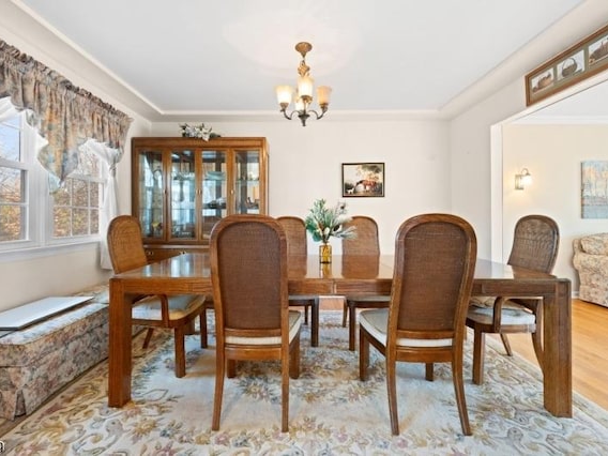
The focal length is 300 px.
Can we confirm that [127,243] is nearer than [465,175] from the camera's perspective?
Yes

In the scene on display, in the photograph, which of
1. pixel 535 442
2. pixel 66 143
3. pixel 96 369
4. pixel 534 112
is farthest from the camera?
pixel 534 112

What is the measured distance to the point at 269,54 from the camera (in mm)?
2387

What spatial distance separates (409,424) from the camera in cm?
154

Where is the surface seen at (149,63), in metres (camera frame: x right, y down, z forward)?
(-1.33, -1.40, 2.52)

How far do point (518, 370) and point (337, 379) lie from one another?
123 cm

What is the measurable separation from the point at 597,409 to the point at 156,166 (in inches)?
169

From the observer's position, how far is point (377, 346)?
1656 millimetres

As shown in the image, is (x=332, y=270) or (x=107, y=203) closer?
(x=332, y=270)

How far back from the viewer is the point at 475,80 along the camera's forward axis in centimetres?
304

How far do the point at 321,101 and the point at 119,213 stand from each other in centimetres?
249

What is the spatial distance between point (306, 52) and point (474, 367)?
2480mm

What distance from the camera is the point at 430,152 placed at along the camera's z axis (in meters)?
4.22

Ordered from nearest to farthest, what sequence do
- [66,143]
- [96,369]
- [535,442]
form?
[535,442], [96,369], [66,143]

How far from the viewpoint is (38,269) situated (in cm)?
223

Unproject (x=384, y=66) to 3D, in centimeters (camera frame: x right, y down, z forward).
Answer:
(69, -140, 268)

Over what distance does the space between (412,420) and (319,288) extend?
82 centimetres

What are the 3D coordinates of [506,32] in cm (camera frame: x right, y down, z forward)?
(143, -138, 222)

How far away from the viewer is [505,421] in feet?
5.22

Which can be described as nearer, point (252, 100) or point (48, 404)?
point (48, 404)

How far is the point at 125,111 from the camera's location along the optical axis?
3469 mm

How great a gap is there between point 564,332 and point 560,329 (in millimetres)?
24

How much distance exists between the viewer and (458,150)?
4.03 metres
